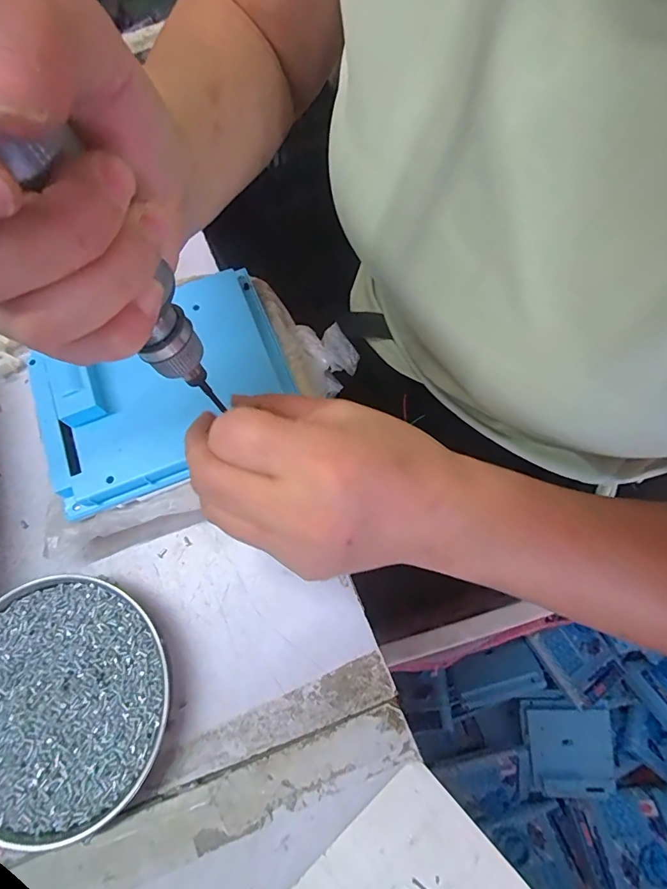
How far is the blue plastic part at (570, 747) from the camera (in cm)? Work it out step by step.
Edge pixels: (569, 707), (569, 798)
Actual size: about 14.5 cm
Apparent size = 798 - 707 = 91 px
Focal length: about 450 px
Depth = focal length * actual size / apparent size = 450 * 14.5 / 91 = 71.7 cm
